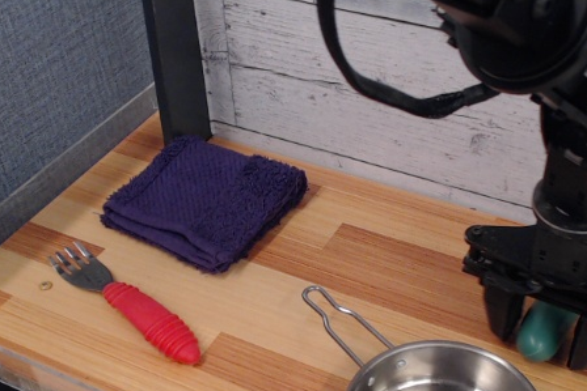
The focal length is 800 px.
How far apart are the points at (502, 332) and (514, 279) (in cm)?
4.0
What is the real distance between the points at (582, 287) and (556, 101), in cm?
13.2
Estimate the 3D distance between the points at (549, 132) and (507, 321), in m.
0.126
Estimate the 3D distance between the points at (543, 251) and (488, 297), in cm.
5.1
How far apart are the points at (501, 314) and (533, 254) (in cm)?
5.3
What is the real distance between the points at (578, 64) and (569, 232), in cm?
11.9
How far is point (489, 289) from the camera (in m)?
0.421
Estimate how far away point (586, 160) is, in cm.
33.0
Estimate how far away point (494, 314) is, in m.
0.435
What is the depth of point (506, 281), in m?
0.417
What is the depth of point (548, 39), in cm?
24.3
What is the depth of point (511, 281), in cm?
41.7
